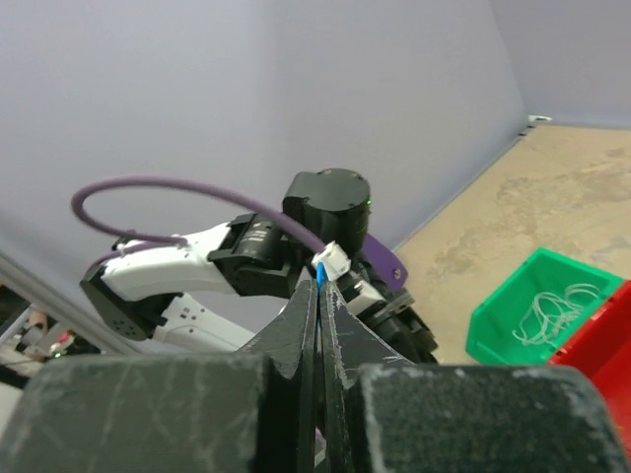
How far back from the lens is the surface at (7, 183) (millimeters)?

The depth of the surface at (7, 183) is 623 millimeters.

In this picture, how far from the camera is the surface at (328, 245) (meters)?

The surface at (328, 245) appears at a camera distance of 0.30 meters.

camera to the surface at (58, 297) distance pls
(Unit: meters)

The distance from the camera to the surface at (58, 297) is 0.69 meters.

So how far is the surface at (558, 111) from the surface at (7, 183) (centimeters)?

A string stretched from the surface at (558, 111) to the surface at (7, 183) would measure 109 centimeters.

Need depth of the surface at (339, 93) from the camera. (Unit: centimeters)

Along the camera's viewing axis, the surface at (339, 93) is 77 centimeters out.

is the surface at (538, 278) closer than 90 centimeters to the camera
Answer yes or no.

Yes.

